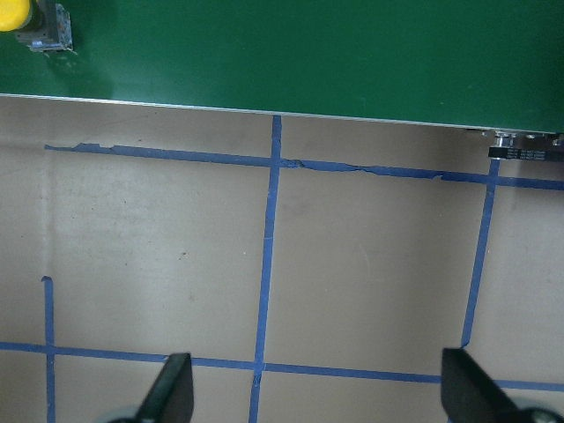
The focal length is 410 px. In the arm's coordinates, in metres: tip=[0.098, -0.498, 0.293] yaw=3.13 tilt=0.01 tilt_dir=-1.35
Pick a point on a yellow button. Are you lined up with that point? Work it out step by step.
Yellow button: pixel (18, 17)
Going straight down, the gripper lands at: (296, 237)
Gap right in the image ≈ -0.204 m
Gap up in the image ≈ 0.191 m
Image right, in the arm's axes = (cos(yaw), sin(yaw)) = (cos(3.13), sin(3.13)) = (-1.000, 0.012)
Image up, in the arm's axes = (-sin(yaw), cos(yaw)) = (-0.012, -1.000)
Move = gap right × image right + gap up × image up = -0.204 × (-1.000, 0.012) + 0.191 × (-0.012, -1.000) = (0.202, -0.193) m
Target = tip + move = (0.098, -0.498) + (0.202, -0.193) = (0.300, -0.691) m
Distance to move = √(0.202² + (-0.193)²) = 0.279 m
Lined up (within 0.02 m)? 0.279 ≥ 0.02, so no
